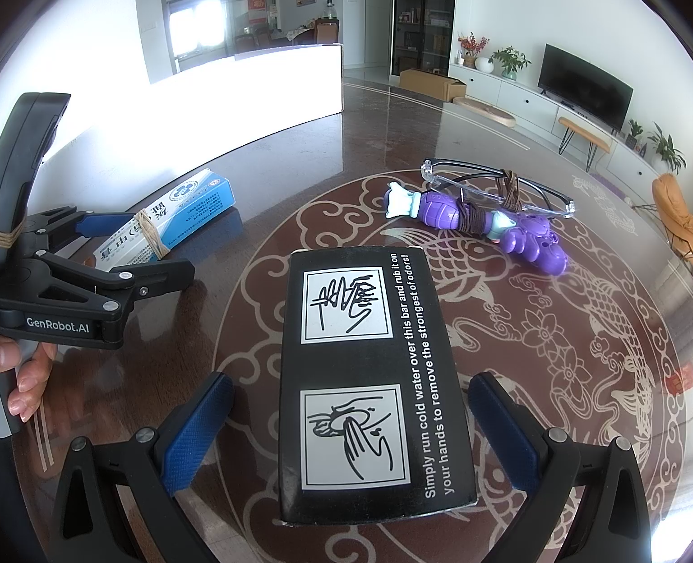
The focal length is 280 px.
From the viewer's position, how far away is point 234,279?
0.564 feet

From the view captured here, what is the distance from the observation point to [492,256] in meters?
0.182

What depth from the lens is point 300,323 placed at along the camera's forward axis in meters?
0.104

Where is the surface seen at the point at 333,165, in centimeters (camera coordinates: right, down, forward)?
(-1.3, -11.8, 26.5)

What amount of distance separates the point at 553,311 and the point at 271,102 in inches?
14.68

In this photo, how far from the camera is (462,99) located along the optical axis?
2428 millimetres

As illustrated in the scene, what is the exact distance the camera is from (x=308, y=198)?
22.6cm

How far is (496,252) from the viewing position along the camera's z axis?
0.185m

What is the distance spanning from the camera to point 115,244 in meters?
0.158

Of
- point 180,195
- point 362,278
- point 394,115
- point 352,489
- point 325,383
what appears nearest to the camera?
point 352,489

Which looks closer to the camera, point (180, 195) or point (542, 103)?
point (180, 195)

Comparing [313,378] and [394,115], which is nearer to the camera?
[313,378]

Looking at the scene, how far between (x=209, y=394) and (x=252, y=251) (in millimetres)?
114

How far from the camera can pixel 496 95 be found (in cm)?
233.0

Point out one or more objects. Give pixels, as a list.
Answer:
- bench [585, 134]

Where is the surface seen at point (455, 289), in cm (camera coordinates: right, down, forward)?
(6.8, 0.4, 16.4)

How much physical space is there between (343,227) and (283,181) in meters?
0.093

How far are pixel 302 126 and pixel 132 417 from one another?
1.254 ft
